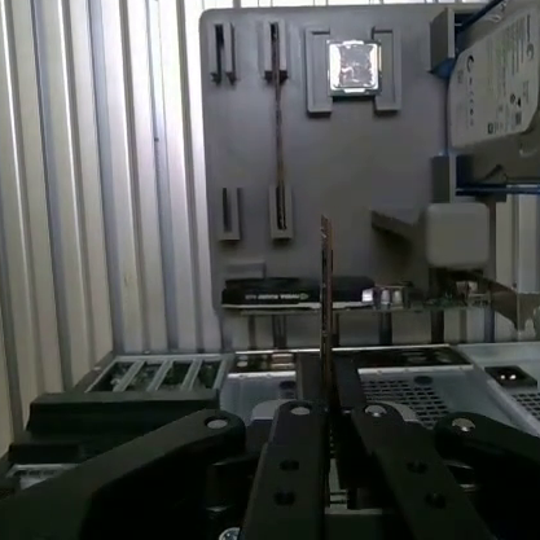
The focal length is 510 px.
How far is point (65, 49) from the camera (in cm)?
35.5
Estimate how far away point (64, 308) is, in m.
0.37
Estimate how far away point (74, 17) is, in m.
0.35
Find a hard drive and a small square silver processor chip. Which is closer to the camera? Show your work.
Hard drive: pixel (528, 90), depth ~ 25.0 cm
Small square silver processor chip: pixel (354, 60), depth ~ 34.2 cm
Compare the depths: 25.0 < 34.2
Answer: hard drive
